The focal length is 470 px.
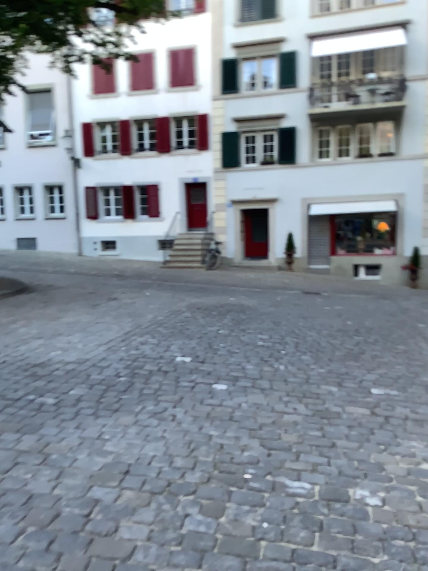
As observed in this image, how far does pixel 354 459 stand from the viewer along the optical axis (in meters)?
2.76

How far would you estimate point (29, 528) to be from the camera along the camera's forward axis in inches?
81.2

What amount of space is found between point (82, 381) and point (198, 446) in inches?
61.4

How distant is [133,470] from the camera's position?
2582mm

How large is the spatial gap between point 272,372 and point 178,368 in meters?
0.90

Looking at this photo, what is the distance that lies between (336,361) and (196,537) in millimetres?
3171

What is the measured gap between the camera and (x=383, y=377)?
14.4ft

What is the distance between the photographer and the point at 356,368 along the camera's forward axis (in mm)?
4676

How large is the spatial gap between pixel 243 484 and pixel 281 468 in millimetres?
283

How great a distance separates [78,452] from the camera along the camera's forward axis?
2.77 metres

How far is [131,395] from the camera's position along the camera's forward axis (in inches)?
149

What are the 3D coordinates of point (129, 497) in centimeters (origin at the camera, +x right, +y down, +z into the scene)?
(-41, 107, 232)

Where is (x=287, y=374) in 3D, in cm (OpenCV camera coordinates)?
(70, 90, 445)

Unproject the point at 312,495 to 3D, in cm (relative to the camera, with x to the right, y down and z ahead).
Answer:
(50, 109, 238)

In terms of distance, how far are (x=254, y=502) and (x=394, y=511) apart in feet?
2.19

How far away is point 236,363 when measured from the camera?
4770mm

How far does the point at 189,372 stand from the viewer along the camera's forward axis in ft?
14.6
